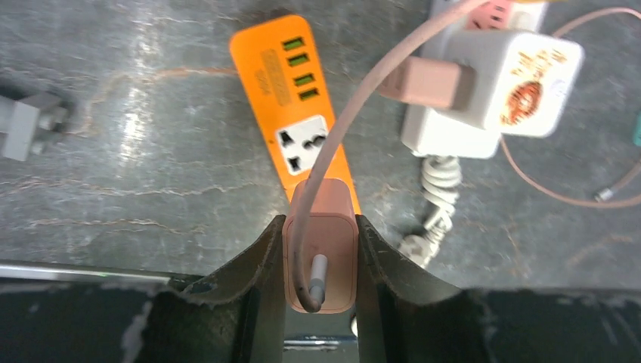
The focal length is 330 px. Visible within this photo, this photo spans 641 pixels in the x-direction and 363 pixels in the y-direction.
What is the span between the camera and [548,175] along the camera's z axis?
35.3 cm

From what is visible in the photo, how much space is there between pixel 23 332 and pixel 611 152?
1.624 ft

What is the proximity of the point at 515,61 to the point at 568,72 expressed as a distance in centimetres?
4.2

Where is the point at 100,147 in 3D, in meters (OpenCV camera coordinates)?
(-0.146, -0.023, 0.210)

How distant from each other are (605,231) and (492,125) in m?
0.38

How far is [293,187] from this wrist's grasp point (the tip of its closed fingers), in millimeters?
85

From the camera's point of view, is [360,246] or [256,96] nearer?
[360,246]

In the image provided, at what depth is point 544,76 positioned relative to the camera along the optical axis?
0.19 meters

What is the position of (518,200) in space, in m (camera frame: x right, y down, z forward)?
(0.210, 0.019, 0.353)

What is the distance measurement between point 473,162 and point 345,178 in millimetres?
144

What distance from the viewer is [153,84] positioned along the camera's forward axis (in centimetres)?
20.6

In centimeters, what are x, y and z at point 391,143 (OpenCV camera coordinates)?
(5.5, -3.3, 27.6)

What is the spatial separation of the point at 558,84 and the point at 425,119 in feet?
0.27

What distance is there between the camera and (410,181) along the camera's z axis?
0.976ft

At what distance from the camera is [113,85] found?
0.654ft

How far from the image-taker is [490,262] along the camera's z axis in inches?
15.02

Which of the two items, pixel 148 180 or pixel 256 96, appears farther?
pixel 148 180

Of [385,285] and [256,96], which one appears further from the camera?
[256,96]

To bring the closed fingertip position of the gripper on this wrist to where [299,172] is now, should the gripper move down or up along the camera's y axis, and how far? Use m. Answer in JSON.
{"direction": "up", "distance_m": 0.025}

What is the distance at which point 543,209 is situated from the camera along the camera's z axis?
1.224 feet

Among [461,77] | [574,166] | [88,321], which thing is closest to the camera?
[88,321]

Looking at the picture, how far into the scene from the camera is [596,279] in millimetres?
475

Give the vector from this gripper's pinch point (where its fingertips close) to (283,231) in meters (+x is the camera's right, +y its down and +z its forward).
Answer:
(-0.014, 0.000, -0.027)

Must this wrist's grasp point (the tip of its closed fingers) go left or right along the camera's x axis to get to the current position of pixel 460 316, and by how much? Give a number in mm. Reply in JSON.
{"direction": "right", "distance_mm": 19}

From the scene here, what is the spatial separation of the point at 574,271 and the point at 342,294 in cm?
47.4

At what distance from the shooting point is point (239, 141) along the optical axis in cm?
23.6

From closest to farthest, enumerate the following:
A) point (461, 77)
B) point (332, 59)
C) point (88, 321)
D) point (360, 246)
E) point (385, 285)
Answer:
1. point (88, 321)
2. point (385, 285)
3. point (360, 246)
4. point (461, 77)
5. point (332, 59)
